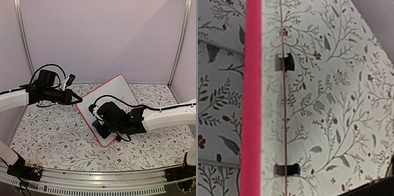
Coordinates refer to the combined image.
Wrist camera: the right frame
Operator: The surface at (321, 110) farther than the surface at (240, 110) by (mm)? Return JSON.
Robot: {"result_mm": 109}
Operator: How long would a straight line from the surface at (364, 159) to the surface at (261, 159) be (mm)? Return JSON.
Robot: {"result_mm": 453}
Operator: Estimate the distance that separates the surface at (377, 166) and the surface at (321, 110). Give it in mm. Return JSON.
Robot: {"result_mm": 165}
Operator: Say which is more distant from the camera: the surface at (261, 159) or the surface at (222, 162). Return JSON.
Robot: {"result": "surface at (222, 162)"}
Operator: Distance of the surface at (377, 166) from the lens (mm)? Return JSON.
Robot: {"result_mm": 538}
